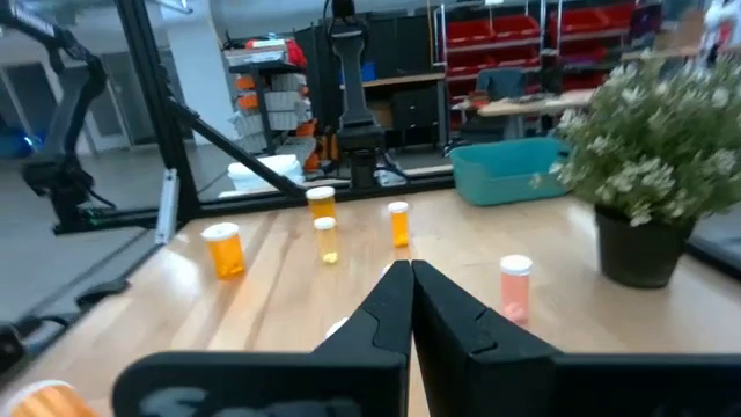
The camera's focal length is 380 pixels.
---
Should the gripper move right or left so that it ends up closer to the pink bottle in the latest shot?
right

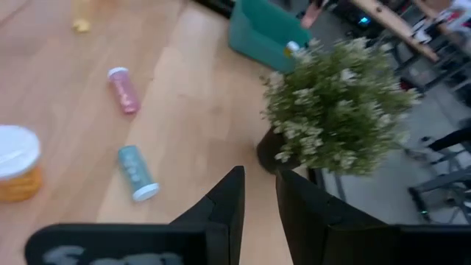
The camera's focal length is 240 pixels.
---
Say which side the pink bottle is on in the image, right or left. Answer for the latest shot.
left

